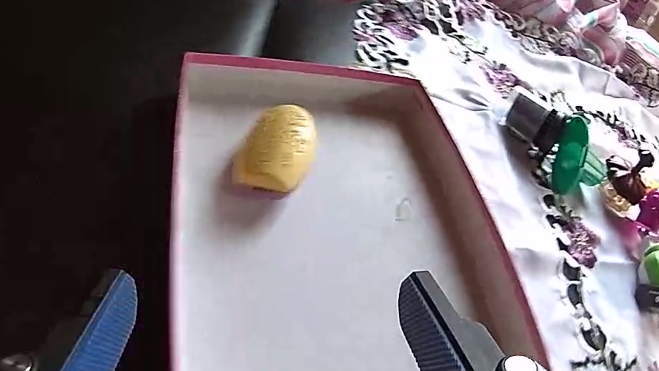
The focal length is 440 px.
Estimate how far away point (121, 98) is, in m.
0.309
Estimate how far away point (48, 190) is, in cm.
24.2
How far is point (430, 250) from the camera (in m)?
0.258
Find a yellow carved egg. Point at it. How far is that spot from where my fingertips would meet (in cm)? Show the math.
Where the fingertips would meet: at (265, 272), depth ~ 13.1 cm
Yellow carved egg: at (275, 156), depth ~ 24.8 cm
Forward = object depth - fingertip depth = 24.8 - 13.1 = 11.7 cm
Right of the fingertips ~ 0.5 cm
Down from the fingertips ~ -3.5 cm
Total distance = sqrt(forward**2 + right**2 + down**2) = sqrt(11.7**2 + 0.5**2 + (-3.5)**2) = 12.2 cm
